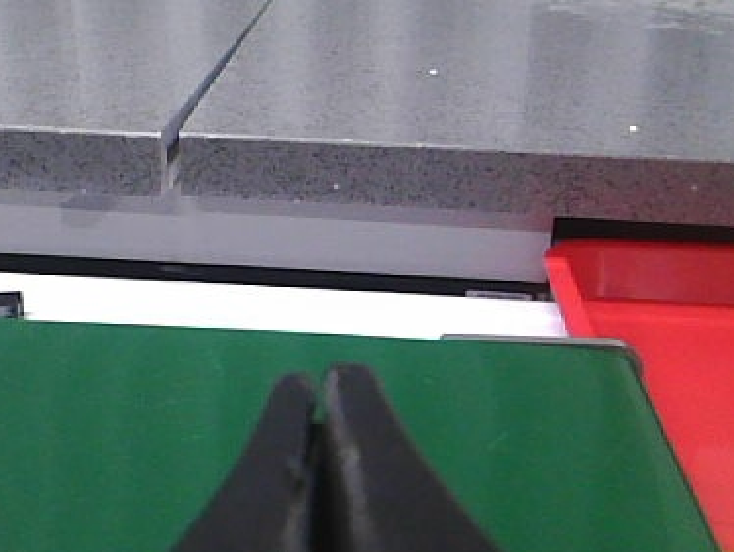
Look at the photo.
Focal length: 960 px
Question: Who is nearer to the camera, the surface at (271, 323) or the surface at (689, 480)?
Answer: The surface at (689, 480).

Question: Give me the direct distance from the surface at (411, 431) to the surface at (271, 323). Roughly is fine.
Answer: Approximately 212 mm.

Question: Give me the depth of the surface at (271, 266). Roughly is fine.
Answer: Approximately 583 mm.

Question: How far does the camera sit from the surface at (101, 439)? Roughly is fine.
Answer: Approximately 327 mm.

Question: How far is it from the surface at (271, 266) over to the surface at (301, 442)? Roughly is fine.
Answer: Approximately 491 mm.

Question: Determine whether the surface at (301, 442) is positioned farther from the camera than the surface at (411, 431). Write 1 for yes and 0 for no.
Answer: 0

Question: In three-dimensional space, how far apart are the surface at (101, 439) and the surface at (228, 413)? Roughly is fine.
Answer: Approximately 44 mm.

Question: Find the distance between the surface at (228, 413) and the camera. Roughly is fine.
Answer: Approximately 343 mm.

